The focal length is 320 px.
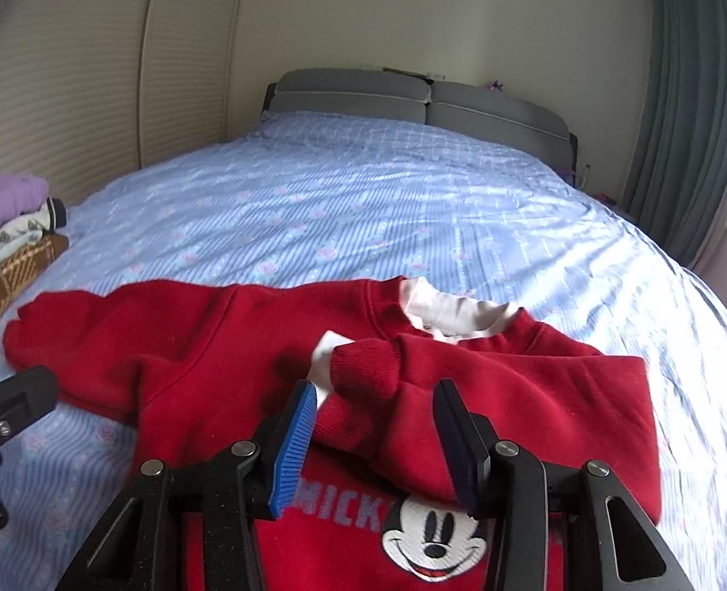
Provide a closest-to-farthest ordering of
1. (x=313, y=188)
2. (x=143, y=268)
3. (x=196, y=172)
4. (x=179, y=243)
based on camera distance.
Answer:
(x=143, y=268)
(x=179, y=243)
(x=313, y=188)
(x=196, y=172)

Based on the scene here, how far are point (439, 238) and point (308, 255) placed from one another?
0.175 meters

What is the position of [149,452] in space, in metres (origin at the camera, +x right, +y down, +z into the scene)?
(-0.122, 0.088, 0.136)

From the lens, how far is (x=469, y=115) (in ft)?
4.886

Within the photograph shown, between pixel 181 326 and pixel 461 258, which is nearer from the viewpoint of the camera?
pixel 181 326

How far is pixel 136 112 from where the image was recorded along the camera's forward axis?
108.4cm

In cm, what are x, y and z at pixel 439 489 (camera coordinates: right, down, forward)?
(3.8, 10.0, 14.0)

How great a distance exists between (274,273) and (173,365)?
0.495 feet

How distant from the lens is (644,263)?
1.698 ft

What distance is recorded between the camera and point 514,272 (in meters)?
0.367

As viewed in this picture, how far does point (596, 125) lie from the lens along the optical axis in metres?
1.519

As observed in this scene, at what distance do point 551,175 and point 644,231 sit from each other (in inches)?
39.44

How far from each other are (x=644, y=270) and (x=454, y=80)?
68.10 inches

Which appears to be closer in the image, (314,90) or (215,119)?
(314,90)

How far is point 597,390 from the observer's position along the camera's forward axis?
19.1 cm

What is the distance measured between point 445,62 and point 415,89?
0.363 m

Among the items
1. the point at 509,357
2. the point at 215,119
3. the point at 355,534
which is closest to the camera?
the point at 355,534

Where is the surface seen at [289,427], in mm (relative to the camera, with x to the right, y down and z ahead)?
(-21, 37, 83)

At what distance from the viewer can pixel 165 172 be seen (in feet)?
2.200

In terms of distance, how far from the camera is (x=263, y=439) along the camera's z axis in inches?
3.10

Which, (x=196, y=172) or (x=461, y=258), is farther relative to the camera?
(x=196, y=172)

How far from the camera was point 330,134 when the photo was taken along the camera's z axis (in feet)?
3.944

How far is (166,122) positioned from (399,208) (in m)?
1.631
